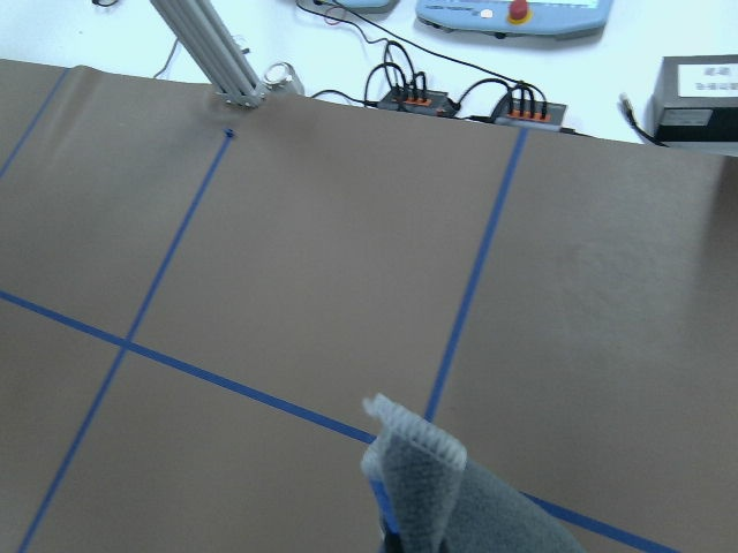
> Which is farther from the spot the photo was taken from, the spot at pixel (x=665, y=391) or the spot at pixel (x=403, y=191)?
The spot at pixel (x=403, y=191)
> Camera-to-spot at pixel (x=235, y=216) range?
70.9 centimeters
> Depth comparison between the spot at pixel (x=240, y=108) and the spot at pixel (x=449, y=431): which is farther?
The spot at pixel (x=240, y=108)
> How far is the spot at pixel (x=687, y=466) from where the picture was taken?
46.4 centimeters
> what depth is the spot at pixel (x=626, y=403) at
49.6 centimeters
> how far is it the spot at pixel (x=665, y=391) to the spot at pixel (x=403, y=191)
35.2 centimeters
